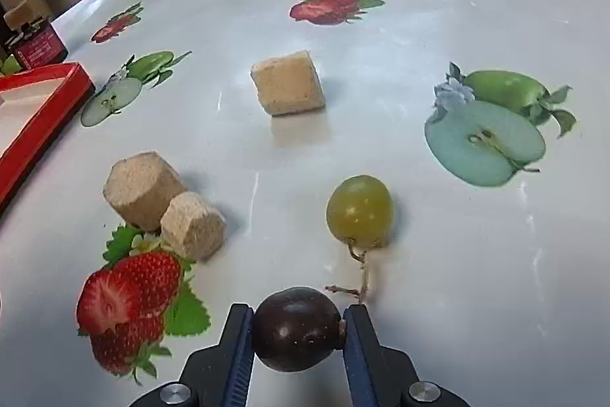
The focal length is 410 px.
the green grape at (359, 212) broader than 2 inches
No.

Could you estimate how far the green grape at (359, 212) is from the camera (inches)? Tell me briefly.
I'd estimate 5.8 inches.

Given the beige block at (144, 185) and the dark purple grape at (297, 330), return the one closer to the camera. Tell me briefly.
The dark purple grape.

